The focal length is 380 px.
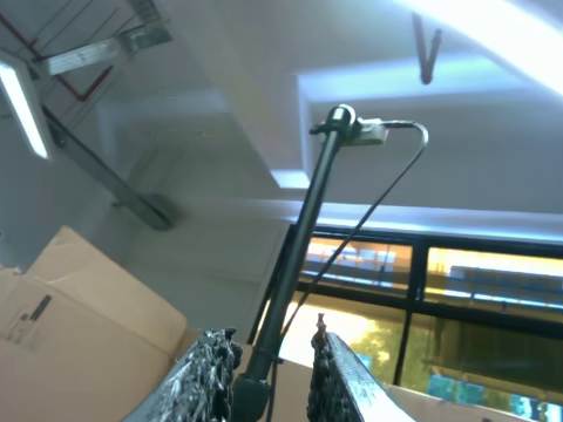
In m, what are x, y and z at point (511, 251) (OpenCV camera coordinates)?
(1.840, 0.323, 3.039)

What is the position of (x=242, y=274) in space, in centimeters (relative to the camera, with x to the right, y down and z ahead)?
(-38.0, 61.8, 368.1)

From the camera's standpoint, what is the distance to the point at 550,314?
274.2cm

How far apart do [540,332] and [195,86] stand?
3.34 meters

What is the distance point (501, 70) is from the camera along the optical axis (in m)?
2.21

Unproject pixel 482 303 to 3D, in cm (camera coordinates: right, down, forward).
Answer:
(156.3, 71.6, 295.9)

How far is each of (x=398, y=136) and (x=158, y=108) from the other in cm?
236.3

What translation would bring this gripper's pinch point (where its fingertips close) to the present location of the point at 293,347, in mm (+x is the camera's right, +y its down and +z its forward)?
(106, 1134, 3160)

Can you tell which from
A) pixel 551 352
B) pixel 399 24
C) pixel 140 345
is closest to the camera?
pixel 140 345

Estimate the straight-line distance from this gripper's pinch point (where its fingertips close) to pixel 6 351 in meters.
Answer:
1.07

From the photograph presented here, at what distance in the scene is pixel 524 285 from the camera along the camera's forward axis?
9.534 ft

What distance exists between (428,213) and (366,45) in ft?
4.66

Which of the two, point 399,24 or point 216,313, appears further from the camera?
point 216,313

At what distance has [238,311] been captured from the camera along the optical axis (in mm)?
3457

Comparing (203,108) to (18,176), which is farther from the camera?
(18,176)

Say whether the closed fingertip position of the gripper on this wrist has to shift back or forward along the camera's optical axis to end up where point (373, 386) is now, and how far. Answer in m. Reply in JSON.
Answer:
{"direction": "back", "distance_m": 0.030}

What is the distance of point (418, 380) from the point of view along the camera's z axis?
2.86 meters

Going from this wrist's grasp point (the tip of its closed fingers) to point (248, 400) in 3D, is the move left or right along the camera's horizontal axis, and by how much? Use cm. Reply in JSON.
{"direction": "left", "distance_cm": 2.3}

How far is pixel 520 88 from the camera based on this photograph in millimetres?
2272

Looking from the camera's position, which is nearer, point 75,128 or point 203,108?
point 203,108

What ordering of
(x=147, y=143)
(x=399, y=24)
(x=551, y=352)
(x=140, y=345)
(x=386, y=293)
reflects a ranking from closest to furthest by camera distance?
(x=140, y=345) < (x=399, y=24) < (x=551, y=352) < (x=386, y=293) < (x=147, y=143)

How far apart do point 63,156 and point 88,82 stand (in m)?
0.93

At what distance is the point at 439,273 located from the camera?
10.578ft

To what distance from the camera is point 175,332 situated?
4.541 ft

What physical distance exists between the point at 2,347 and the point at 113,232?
406.8 centimetres

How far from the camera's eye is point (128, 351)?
1.20 m

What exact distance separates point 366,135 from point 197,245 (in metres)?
3.88
